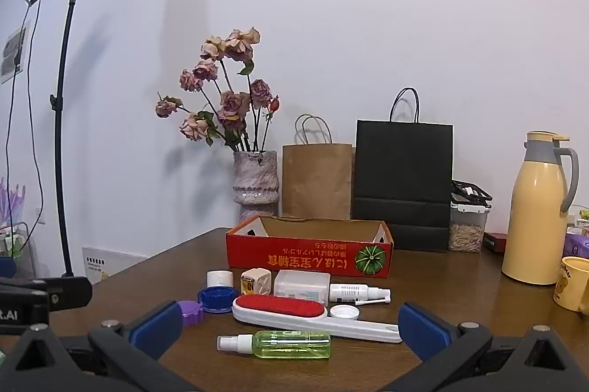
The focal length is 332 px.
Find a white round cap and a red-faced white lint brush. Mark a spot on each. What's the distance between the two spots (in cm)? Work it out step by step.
White round cap: at (344, 312), depth ≈ 44.2 cm
Red-faced white lint brush: at (291, 312), depth ≈ 41.7 cm
Difference across the image ≈ 7.4 cm
Depth difference = 44.2 − 41.7 = 2.5 cm
Straight-line distance = √(difference across the image² + depth difference²) = √(7.4² + 2.5²) = 7.8 cm
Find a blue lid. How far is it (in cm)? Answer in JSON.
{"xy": [216, 299], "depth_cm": 46.7}
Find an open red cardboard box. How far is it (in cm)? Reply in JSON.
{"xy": [309, 256], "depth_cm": 63.2}
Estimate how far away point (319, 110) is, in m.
0.92
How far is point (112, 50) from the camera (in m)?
1.08
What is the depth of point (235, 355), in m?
0.36
